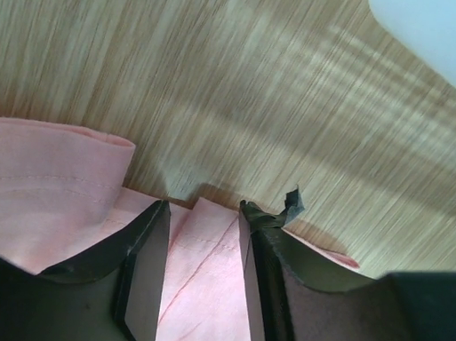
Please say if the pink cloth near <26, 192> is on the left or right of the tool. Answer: left
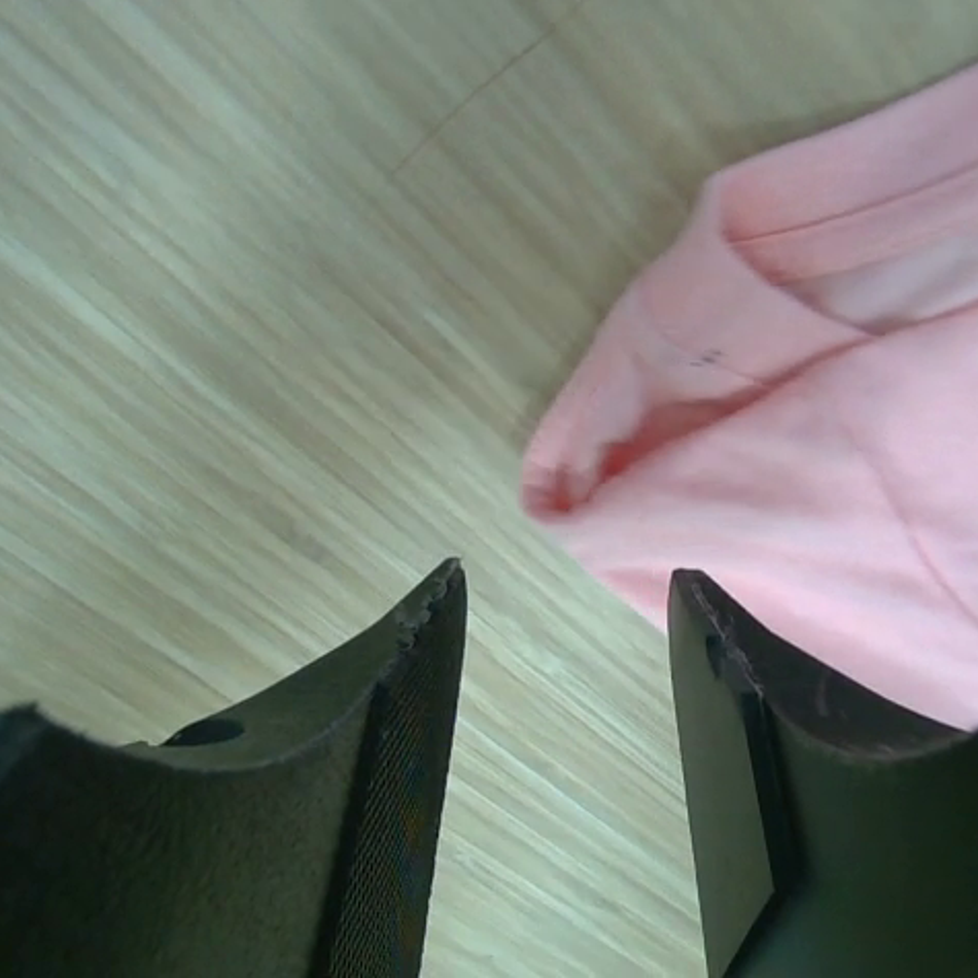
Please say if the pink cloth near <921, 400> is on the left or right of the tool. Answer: right
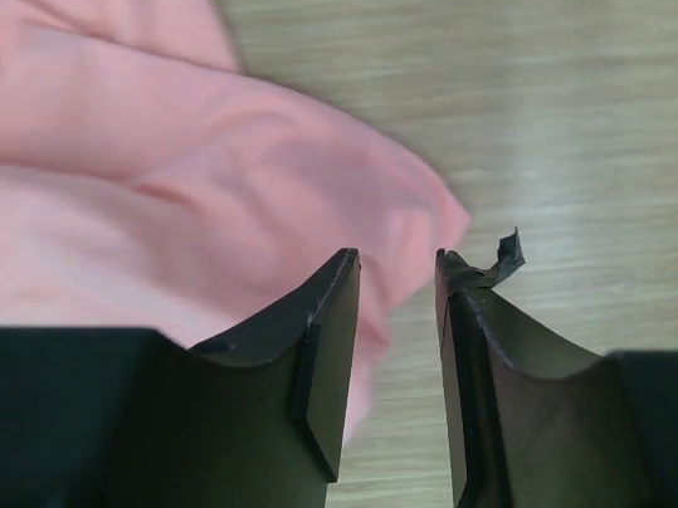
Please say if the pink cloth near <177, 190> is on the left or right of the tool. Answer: left
